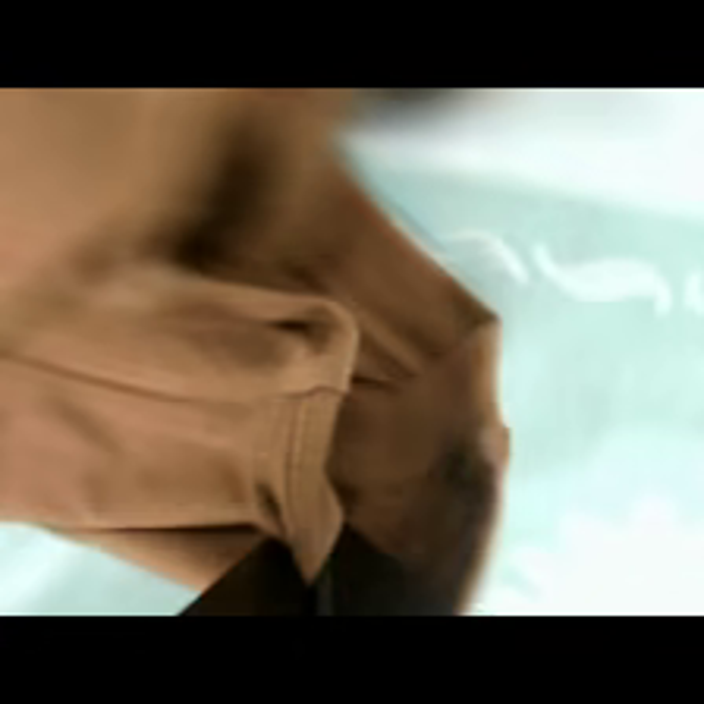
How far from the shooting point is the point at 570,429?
214 millimetres

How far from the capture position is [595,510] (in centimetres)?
22.5

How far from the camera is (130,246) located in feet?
0.653

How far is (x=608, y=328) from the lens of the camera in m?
0.194

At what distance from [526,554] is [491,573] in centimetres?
1.5

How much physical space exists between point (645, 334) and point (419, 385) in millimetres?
61

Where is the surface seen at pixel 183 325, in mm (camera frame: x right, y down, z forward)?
(-35, -19, 206)

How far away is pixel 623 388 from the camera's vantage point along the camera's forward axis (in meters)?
0.201

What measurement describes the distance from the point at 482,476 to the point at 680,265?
0.083 metres

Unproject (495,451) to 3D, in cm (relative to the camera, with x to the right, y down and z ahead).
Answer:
(5.8, 1.8, 22.2)

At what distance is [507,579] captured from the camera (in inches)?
9.83

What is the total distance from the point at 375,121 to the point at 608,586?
0.539 ft

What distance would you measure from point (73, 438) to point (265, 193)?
0.097 m

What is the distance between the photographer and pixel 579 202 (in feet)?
0.582

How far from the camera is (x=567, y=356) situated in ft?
0.663

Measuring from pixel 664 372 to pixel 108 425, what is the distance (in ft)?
0.528

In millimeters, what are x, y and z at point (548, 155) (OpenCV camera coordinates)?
(58, -57, 173)

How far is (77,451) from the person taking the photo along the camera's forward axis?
0.227 m
